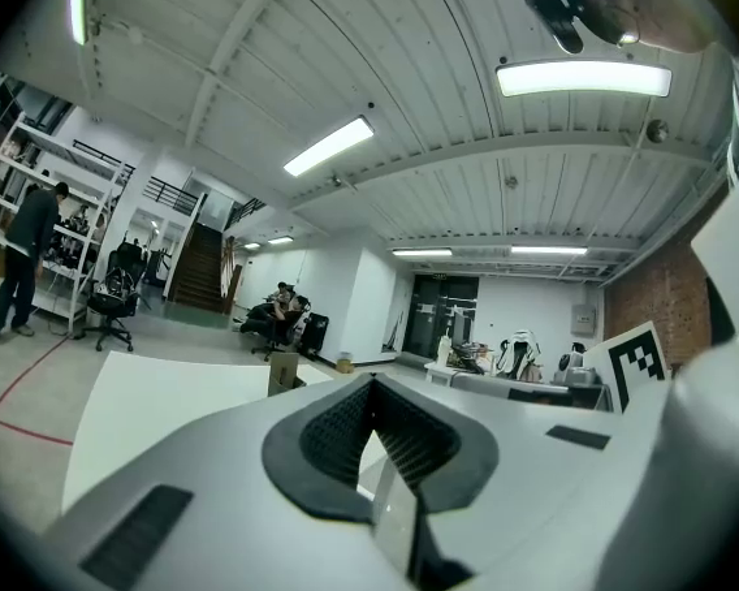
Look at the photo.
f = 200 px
Point (327, 212) vs the point at pixel (285, 374), which is nearer the lens? Return JSON.

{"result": "point at pixel (285, 374)"}

In this image, is point (337, 178) over 0.9 meters away from the camera? Return JSON.

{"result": true}

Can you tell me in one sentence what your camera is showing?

My camera shows a wide fisheye view of a large workshop-like room, with gripper jaws in the foreground, a white tabletop, and a person standing by shelves on the left.

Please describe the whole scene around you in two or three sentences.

I'm looking across a large indoor space with a white ribbed ceiling, bright rectangular lights and a brick wall on the right. A person in dark clothes stands by white shelves on the left, near an office chair and a staircase. Close to me are dark gripper jaws over a white surface, with a black-and-white marker board to the right and a cluttered table further back.

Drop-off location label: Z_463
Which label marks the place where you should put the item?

Z_463

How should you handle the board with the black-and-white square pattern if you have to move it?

Hold it by its edges, so the printed pattern isn't covered or scratched.

